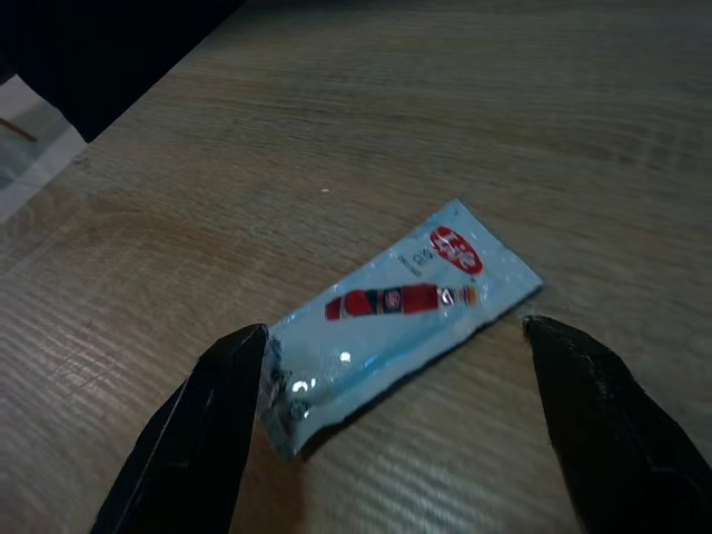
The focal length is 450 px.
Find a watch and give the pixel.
I don't see a watch.
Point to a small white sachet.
[401, 327]
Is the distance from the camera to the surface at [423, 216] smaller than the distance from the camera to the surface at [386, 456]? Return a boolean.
False
